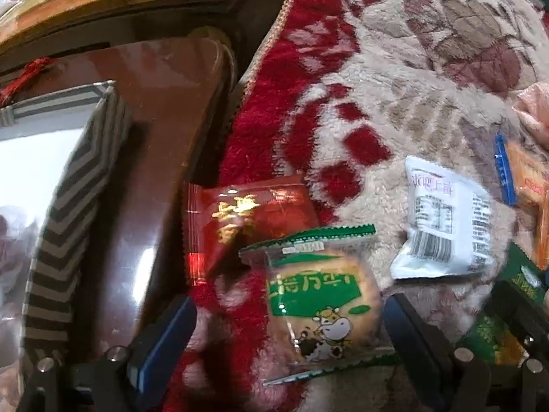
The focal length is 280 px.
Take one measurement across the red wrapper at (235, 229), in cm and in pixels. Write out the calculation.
Real size ≈ 6.5 cm
Endpoints: (185, 234), (317, 222)
Apparent size = √((317 - 185)² + (234 - 222)²) = 133 px
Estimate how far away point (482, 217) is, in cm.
12.6
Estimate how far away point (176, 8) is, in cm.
28.1
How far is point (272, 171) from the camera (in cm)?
16.0
